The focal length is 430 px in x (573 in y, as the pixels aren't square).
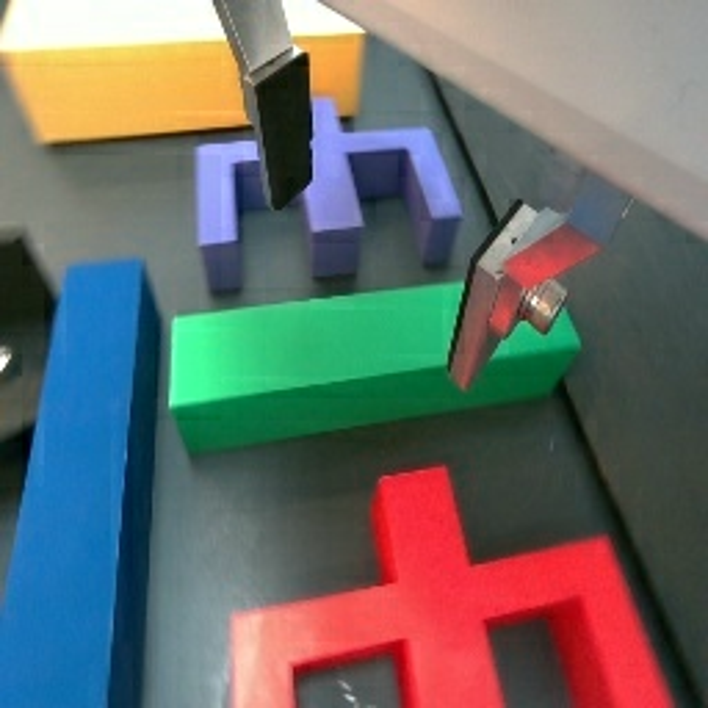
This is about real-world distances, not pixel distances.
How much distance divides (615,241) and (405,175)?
5.22 inches

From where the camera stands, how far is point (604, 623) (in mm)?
167

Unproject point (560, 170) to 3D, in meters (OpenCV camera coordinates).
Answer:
(0.136, -0.088, 0.273)

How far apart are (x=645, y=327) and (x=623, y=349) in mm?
13

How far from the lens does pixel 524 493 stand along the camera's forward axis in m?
0.219

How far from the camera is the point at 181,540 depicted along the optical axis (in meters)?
0.196

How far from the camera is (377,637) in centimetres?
15.8

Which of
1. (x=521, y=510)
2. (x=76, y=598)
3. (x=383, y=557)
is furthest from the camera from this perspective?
(x=521, y=510)

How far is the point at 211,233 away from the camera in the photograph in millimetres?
239

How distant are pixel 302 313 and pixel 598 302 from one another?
0.536ft

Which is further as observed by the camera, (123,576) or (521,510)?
(521,510)

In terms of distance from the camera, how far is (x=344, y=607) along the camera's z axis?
0.161m

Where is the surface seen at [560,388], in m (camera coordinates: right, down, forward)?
(0.124, 0.015, 0.249)

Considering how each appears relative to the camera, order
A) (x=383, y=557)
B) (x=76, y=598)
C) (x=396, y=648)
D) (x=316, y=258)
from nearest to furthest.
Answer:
1. (x=76, y=598)
2. (x=396, y=648)
3. (x=383, y=557)
4. (x=316, y=258)

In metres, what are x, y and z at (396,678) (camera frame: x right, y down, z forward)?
(0.021, 0.101, 0.178)

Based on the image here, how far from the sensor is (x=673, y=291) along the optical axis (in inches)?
8.41

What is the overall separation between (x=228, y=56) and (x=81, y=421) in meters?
0.209

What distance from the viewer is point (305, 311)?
0.212 meters

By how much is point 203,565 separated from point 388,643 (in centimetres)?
8.6

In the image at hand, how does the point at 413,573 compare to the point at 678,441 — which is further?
the point at 678,441

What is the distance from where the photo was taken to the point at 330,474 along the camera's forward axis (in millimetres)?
216

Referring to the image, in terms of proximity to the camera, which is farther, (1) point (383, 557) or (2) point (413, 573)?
(1) point (383, 557)

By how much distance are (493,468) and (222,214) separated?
18.2cm
